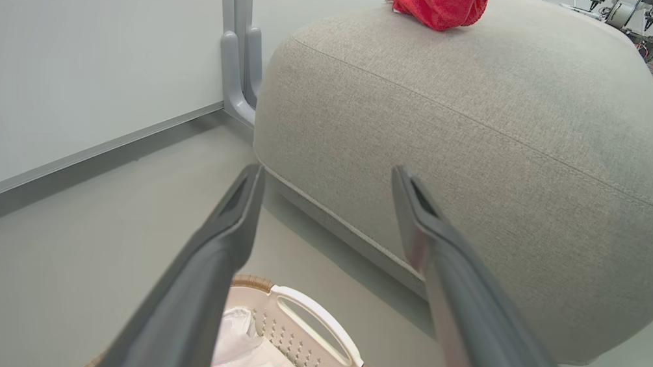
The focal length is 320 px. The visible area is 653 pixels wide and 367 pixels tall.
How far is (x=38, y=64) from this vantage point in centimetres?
43.8

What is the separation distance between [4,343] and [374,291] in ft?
1.733

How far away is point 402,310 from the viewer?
51.9 centimetres

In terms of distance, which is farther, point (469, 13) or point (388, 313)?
point (388, 313)

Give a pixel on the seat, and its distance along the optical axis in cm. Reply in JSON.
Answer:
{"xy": [488, 147], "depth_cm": 32.6}

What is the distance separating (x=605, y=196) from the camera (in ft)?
0.942

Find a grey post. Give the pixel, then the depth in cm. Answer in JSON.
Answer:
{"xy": [237, 31], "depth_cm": 69.2}

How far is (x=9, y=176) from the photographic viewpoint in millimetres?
481

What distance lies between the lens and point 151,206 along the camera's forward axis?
22.94 inches

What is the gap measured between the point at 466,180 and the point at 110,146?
629 millimetres

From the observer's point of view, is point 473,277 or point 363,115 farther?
point 363,115

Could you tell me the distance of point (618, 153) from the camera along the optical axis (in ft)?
0.975

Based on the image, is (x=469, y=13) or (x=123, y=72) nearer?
(x=469, y=13)

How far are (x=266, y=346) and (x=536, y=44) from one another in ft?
1.875

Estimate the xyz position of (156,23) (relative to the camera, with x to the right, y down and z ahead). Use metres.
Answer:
(-0.303, -0.287, 0.544)

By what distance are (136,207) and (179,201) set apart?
7.5 centimetres

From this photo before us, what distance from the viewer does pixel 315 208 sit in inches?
19.83

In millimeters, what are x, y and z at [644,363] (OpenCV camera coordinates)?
(545, 309, 511)

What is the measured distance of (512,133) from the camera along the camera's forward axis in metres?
0.322
